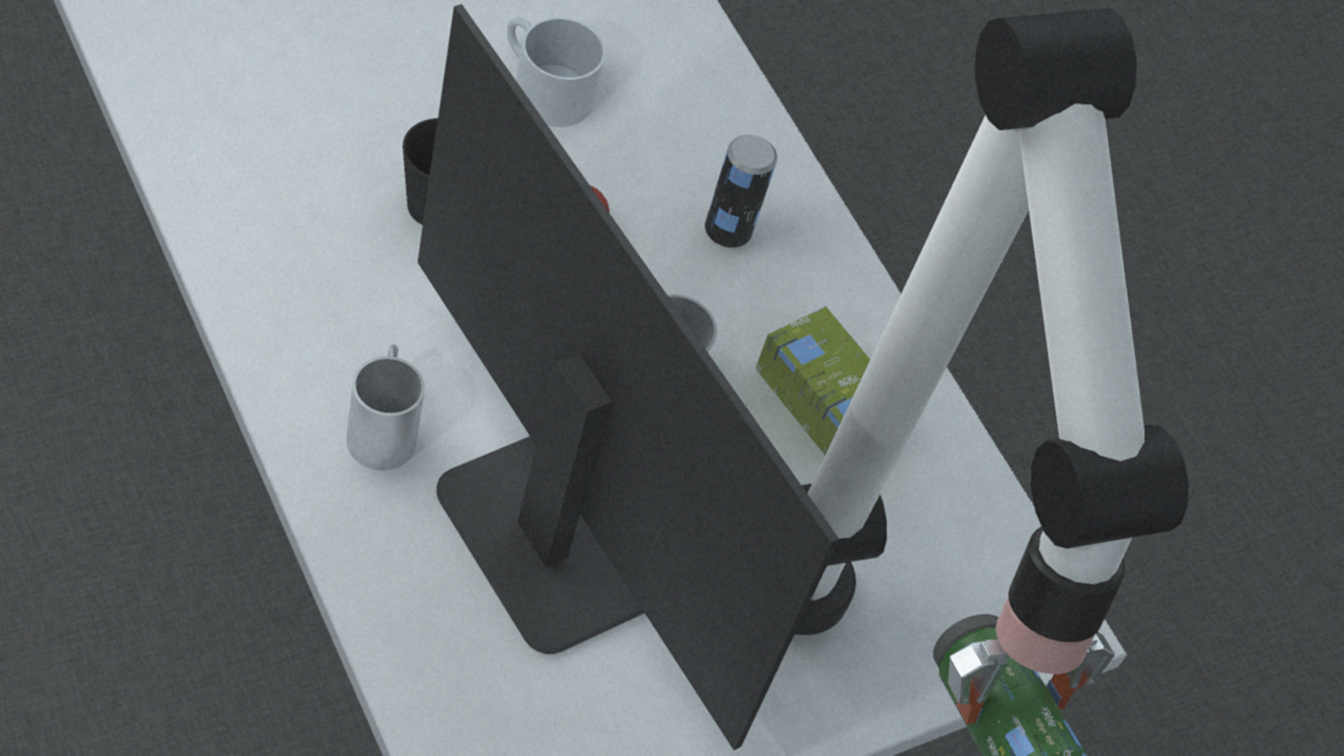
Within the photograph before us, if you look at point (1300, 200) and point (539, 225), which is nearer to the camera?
point (539, 225)

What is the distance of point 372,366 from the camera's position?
2.13 metres

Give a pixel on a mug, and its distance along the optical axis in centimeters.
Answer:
(391,395), 218.0 centimeters

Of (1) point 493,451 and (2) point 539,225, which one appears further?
(1) point 493,451

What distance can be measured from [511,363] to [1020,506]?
561 mm

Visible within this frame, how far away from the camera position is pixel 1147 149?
12.316 feet

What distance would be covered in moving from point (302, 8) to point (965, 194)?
1.10m

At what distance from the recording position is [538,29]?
2.44 m

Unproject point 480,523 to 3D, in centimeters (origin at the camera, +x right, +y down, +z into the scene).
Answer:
(-18.5, 14.0, 214.6)

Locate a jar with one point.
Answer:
(1010, 702)

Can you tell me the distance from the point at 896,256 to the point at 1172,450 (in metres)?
1.96

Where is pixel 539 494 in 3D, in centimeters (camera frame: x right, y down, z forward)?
(-12.4, 10.9, 208.0)

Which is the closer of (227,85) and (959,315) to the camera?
(959,315)

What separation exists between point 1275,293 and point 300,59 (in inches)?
71.98

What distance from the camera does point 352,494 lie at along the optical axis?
7.055 feet

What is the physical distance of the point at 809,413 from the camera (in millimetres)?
2267

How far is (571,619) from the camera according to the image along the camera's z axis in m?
2.10

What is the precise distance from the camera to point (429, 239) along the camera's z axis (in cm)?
216.2

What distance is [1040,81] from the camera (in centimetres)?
150.1
